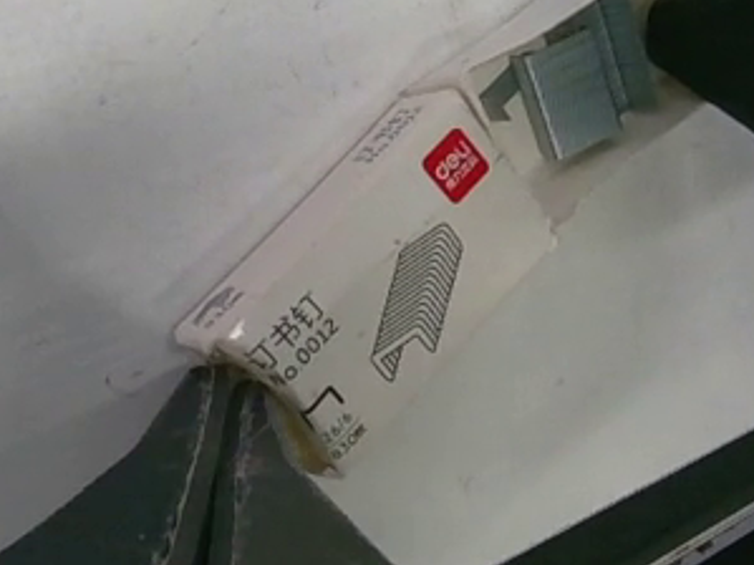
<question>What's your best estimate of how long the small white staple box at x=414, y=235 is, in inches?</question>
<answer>2in or so.</answer>
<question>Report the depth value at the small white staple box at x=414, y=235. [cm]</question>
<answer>About 15cm.</answer>
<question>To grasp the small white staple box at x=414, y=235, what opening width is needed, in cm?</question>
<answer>Somewhere near 3cm.</answer>
